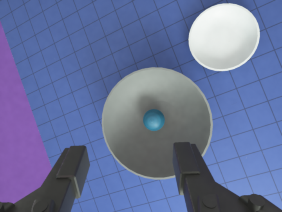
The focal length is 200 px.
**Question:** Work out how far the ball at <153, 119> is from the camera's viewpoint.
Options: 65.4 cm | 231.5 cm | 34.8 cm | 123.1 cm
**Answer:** 34.8 cm

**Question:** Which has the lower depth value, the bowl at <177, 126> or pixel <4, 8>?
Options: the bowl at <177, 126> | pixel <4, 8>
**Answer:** the bowl at <177, 126>

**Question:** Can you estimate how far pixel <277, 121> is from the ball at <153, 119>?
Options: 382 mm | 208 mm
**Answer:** 208 mm

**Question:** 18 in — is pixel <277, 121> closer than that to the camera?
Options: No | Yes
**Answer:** Yes

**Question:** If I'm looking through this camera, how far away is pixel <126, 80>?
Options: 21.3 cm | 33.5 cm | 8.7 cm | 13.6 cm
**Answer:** 33.5 cm

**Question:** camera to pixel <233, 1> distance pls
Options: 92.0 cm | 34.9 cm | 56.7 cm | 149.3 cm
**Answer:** 34.9 cm

